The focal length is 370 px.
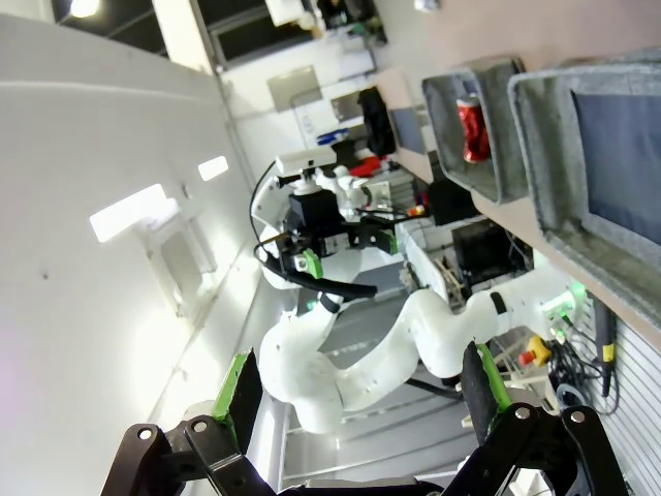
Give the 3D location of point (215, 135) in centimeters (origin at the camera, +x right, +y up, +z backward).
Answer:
(-153.8, 164.9, -483.7)

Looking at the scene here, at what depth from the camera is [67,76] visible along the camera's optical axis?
6.232 feet

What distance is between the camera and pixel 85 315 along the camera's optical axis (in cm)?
171.7

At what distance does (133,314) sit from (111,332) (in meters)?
0.267

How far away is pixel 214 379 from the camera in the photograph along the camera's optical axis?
278.7 cm

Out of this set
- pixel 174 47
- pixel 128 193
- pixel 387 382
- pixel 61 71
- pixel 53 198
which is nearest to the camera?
pixel 387 382

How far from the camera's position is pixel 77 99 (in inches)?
79.33

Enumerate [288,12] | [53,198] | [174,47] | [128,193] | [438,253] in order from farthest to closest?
1. [174,47]
2. [288,12]
3. [438,253]
4. [128,193]
5. [53,198]

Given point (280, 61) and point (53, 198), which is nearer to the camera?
point (53, 198)

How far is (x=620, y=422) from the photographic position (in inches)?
23.99

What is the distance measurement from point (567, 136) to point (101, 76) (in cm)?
307.7

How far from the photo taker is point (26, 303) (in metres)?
1.340

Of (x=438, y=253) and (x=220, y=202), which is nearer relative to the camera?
(x=438, y=253)

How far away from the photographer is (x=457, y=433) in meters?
3.112

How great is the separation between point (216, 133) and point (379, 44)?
2539 mm

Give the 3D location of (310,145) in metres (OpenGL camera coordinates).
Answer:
(-0.298, 1.807, -5.951)

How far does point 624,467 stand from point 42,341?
7.077 ft

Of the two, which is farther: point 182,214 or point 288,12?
point 288,12

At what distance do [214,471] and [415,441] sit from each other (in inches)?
141.71

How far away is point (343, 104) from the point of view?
589.3cm

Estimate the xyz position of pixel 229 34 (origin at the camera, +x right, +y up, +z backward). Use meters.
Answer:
(-1.630, 3.668, -5.380)

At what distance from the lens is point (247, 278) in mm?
4327

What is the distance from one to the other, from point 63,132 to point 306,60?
4.637 meters
